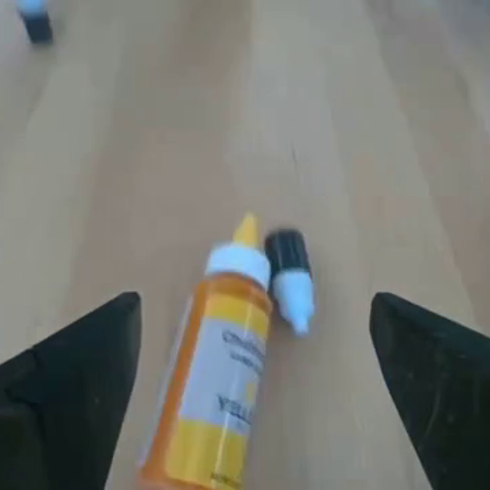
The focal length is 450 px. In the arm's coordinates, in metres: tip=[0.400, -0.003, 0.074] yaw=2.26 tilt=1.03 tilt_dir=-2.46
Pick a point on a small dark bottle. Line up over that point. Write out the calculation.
Small dark bottle: at (290, 278)
Where the gripper would land: (248, 402)
Offset right in the picture ≈ 0.021 m
Offset up in the picture ≈ 0.057 m
Picture right, in the arm's axes = (cos(yaw), sin(yaw)) = (cos(2.26), sin(2.26)) = (-0.636, 0.772)
Picture up, in the arm's axes = (-sin(yaw), cos(yaw)) = (-0.772, -0.636)
Move = offset right × picture right + offset up × picture up = 0.021 × (-0.636, 0.772) + 0.057 × (-0.772, -0.636) = (-0.057, -0.020) m
Target = tip + move = (0.400, -0.003) + (-0.057, -0.020) = (0.343, -0.023) m
Length of the move = √((-0.057)² + (-0.020)²) = 0.060 m
Lined up before the move (within 0.02 m)? 0.060 ≥ 0.02, so no
